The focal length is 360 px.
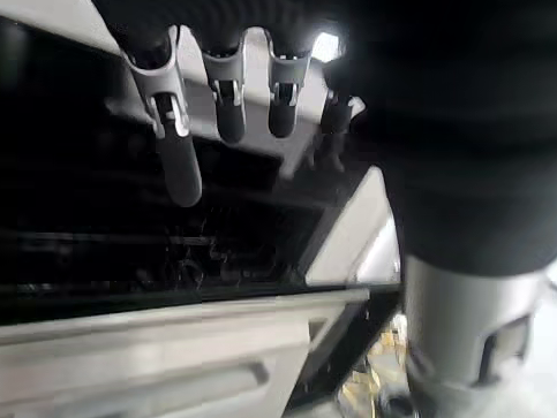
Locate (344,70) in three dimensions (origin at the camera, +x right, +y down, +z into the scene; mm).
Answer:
(11, -24, 61)

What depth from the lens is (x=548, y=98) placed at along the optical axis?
0.047 metres

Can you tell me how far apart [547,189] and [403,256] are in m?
0.031

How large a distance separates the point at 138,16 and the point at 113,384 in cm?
22.0

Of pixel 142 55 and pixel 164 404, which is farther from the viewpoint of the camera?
pixel 164 404

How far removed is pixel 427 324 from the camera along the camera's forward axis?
0.256ft

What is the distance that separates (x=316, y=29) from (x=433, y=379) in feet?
0.264

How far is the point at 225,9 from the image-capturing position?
6.8 centimetres

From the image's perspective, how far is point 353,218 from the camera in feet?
1.636

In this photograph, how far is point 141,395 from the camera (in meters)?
0.236

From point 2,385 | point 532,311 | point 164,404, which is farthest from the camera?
point 164,404

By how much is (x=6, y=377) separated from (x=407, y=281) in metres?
0.217

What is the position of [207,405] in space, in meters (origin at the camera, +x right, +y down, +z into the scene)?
(-0.054, 0.147, 0.269)

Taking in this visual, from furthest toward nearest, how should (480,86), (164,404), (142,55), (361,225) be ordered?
1. (361,225)
2. (164,404)
3. (142,55)
4. (480,86)

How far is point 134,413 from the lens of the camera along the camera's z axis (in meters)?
0.239

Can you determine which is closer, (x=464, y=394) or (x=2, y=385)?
(x=464, y=394)

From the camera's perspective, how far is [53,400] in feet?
0.684

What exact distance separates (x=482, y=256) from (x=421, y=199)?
14 millimetres

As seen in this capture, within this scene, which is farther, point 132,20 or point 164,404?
point 164,404

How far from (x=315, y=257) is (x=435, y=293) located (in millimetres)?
445

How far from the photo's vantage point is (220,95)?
156 mm

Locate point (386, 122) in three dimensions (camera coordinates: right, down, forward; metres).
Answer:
(0.019, -0.015, 0.061)

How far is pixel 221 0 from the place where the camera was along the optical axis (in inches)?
2.61
